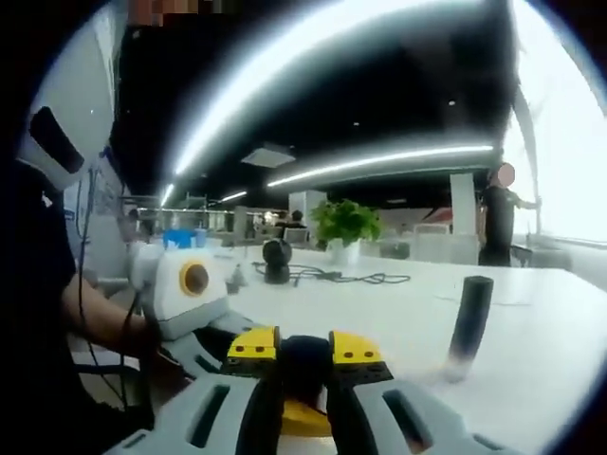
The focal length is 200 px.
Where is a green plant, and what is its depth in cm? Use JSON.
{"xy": [344, 220], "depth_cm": 87.3}
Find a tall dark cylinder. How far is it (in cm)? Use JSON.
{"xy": [475, 303], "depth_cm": 13.9}
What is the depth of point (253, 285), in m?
0.557
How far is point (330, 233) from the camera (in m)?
0.895
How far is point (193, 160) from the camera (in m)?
3.553
